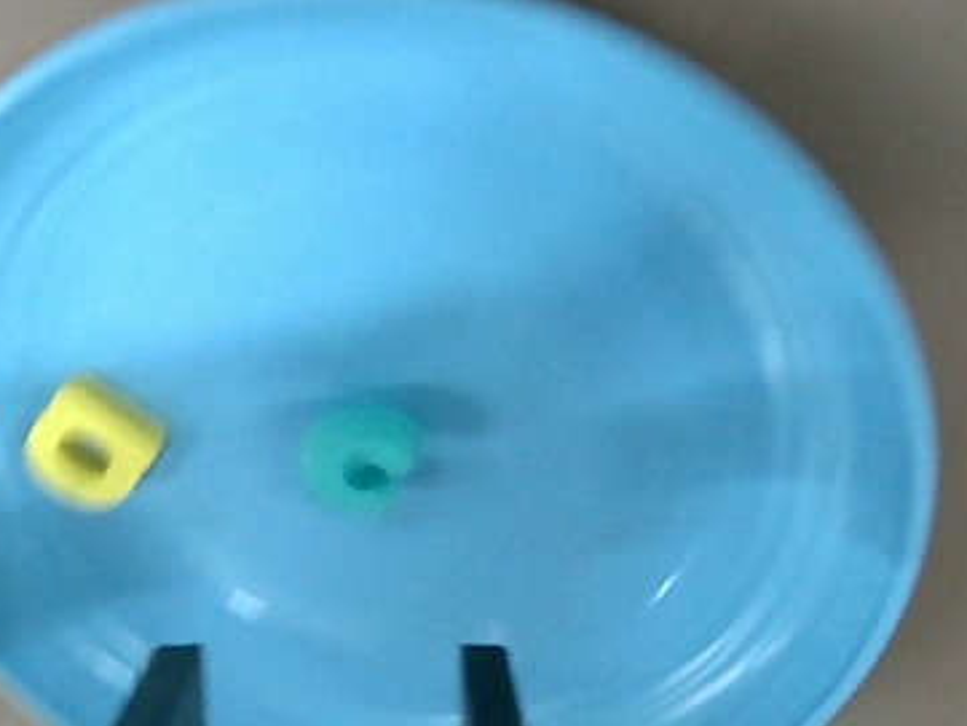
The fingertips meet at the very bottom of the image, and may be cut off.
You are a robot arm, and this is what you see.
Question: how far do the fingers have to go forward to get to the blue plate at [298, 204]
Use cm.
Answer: 3.2 centimeters

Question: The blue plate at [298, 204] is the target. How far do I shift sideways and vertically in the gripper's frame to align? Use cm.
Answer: left: 0.7 centimeters; up: 7.9 centimeters

